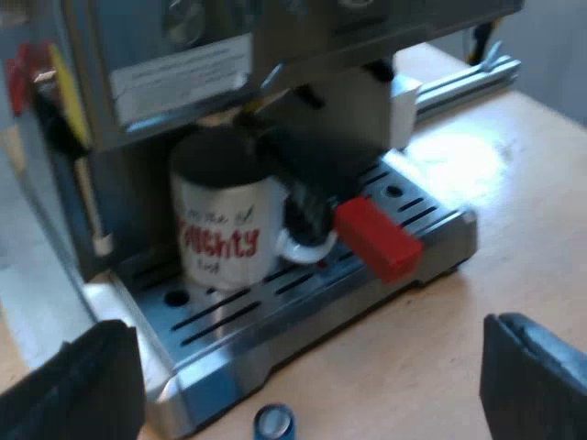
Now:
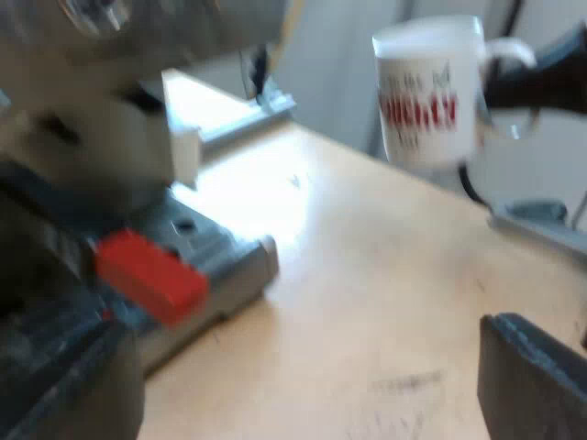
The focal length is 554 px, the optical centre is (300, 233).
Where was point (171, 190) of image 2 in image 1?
[385, 154]
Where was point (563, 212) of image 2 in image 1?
out of view
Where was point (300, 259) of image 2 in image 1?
[502, 236]
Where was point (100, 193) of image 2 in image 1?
[324, 155]
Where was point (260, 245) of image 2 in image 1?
[464, 217]
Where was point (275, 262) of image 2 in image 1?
[474, 237]
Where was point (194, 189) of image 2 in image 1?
[405, 153]
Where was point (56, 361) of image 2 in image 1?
on the gripper
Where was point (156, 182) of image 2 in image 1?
[375, 147]
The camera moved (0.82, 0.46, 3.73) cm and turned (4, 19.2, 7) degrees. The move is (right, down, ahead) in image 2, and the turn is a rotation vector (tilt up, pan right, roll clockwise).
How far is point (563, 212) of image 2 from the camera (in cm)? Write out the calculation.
Match in image 1: out of view, so can't triangulate
Depth ≈ 66.4 cm
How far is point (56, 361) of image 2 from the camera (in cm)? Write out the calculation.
Match in image 1: it moves with the camera, so can't triangulate
Depth ≈ 9.6 cm
